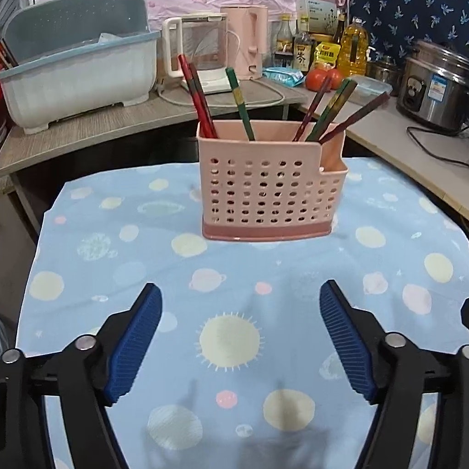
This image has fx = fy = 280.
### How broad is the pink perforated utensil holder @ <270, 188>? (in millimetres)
180 mm

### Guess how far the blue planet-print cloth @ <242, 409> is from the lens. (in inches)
8.3 in

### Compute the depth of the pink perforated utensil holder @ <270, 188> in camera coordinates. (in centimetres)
33.4 cm

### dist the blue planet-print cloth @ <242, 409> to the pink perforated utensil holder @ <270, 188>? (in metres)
0.244 m

